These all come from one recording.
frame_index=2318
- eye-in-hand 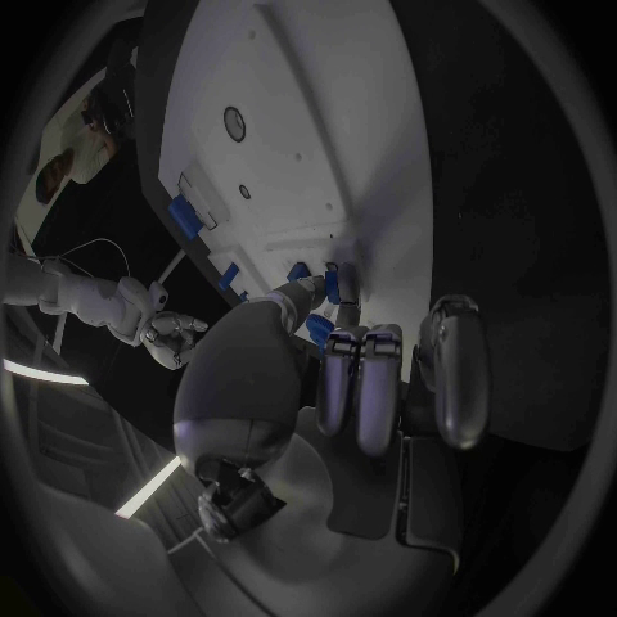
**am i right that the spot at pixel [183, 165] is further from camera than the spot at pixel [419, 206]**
yes

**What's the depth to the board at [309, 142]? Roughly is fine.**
Around 8 centimetres.

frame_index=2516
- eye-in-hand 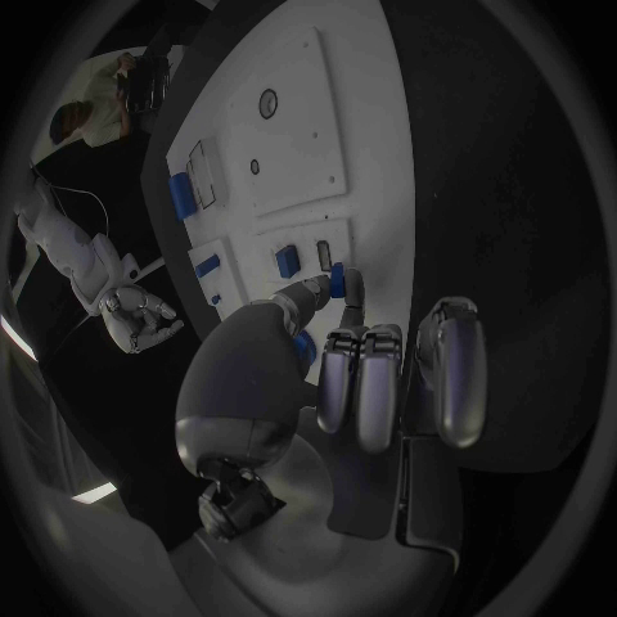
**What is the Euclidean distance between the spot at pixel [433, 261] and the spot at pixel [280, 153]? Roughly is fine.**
Estimated: 15 centimetres.

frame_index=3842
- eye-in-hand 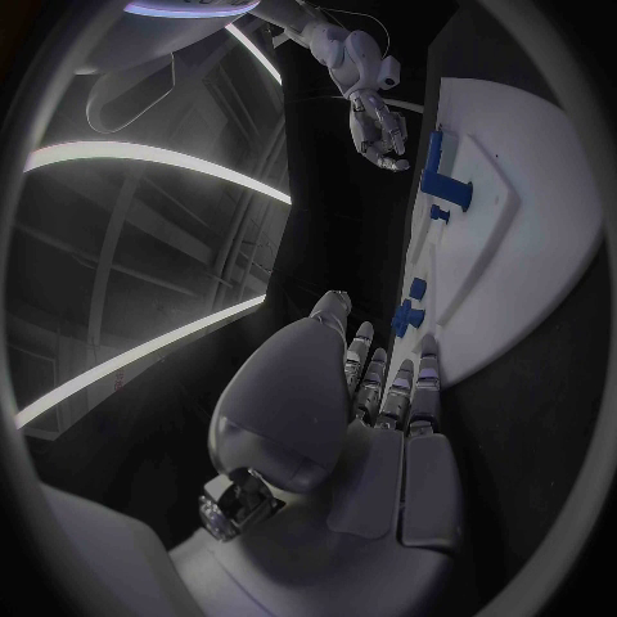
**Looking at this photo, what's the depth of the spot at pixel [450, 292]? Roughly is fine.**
10 centimetres.

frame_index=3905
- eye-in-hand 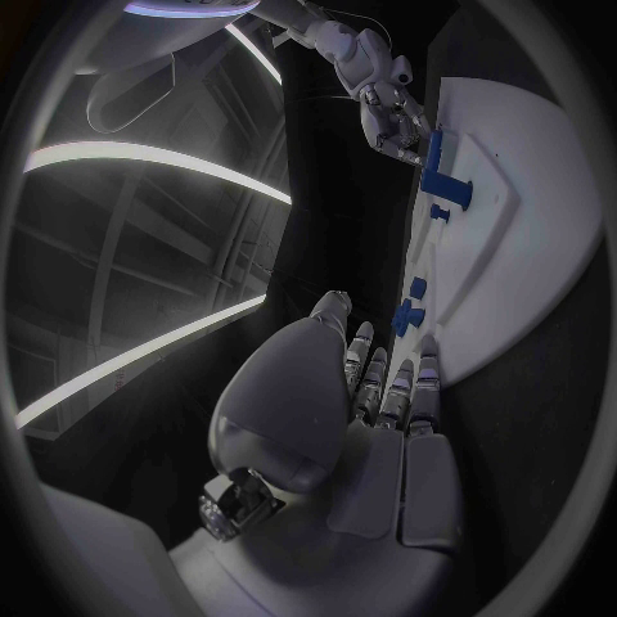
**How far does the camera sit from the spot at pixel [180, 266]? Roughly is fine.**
I'd estimate 190 centimetres.

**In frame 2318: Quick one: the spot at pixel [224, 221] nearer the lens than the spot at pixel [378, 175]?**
no

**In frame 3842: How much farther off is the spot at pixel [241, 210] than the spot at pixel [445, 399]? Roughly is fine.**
Looks like 206 centimetres.

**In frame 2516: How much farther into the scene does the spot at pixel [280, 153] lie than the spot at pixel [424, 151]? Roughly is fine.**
The gap is 4 centimetres.

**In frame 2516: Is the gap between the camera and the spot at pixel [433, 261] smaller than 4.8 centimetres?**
no

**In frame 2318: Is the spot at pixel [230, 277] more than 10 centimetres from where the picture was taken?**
yes

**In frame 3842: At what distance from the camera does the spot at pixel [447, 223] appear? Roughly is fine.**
Its depth is about 12 centimetres.

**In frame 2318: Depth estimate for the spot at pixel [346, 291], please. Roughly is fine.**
Close to 13 centimetres.

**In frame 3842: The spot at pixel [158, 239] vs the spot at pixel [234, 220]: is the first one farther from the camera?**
no

